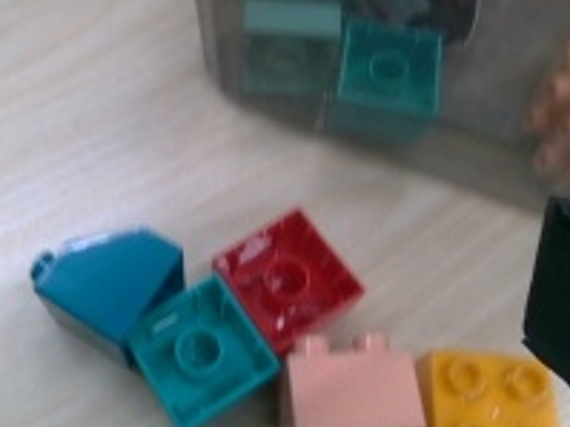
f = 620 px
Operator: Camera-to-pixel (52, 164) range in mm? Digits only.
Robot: 212
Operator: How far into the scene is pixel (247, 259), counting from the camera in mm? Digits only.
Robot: 184
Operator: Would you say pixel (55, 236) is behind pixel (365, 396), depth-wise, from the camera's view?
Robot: yes
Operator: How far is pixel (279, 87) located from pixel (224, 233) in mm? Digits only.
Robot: 53
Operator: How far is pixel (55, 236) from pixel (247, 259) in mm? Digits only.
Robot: 68
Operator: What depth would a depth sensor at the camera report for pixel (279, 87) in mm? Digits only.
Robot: 214
